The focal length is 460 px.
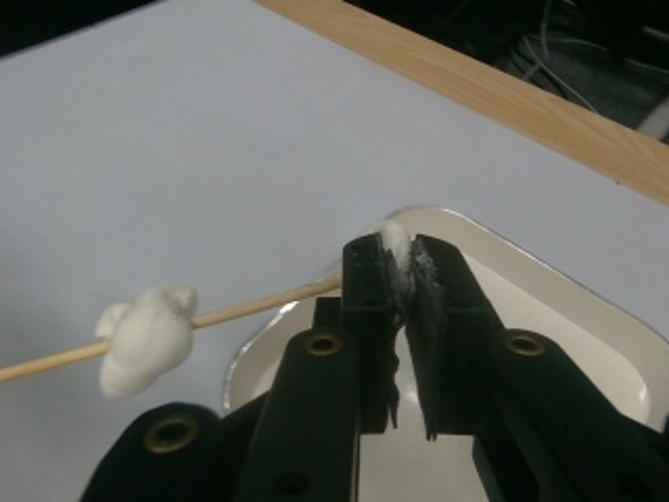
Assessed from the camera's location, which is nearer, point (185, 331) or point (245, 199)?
point (185, 331)

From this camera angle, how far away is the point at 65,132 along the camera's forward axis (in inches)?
11.76

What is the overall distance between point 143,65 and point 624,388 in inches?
14.64

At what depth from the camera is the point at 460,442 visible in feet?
0.589

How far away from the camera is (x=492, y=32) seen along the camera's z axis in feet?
4.759

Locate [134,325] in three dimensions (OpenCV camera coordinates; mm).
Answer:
(-39, 15, 91)

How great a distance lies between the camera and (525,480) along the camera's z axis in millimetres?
61

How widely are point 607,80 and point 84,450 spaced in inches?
72.72

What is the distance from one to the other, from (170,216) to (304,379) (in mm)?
212

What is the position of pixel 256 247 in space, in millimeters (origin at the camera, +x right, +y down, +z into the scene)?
(-41, -2, 242)

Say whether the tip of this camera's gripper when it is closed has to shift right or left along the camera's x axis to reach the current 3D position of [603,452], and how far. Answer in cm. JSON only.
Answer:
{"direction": "right", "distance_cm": 1.7}

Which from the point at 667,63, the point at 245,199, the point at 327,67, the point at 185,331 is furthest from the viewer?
the point at 667,63

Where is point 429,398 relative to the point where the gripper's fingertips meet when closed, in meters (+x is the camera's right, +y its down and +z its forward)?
(0.003, 0.019, -0.033)

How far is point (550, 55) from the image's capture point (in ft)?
5.343

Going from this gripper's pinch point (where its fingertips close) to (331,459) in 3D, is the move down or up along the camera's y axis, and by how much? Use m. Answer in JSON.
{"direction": "down", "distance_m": 0.017}

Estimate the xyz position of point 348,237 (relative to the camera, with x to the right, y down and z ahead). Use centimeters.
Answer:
(0.8, -0.7, 24.7)

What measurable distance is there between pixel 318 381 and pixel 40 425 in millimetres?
175

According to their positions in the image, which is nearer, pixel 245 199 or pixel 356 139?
pixel 245 199

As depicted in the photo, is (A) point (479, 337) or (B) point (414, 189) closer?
(A) point (479, 337)

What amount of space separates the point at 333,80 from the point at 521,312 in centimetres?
22.2

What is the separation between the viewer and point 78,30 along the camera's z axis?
391 millimetres

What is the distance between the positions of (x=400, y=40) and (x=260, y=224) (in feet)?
0.890

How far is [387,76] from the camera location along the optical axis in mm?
347

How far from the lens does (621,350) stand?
0.200 meters

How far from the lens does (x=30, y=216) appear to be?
0.832 ft

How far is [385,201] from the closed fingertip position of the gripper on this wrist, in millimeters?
157

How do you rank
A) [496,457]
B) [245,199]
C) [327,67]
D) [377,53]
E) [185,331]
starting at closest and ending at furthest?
[496,457] < [185,331] < [245,199] < [327,67] < [377,53]
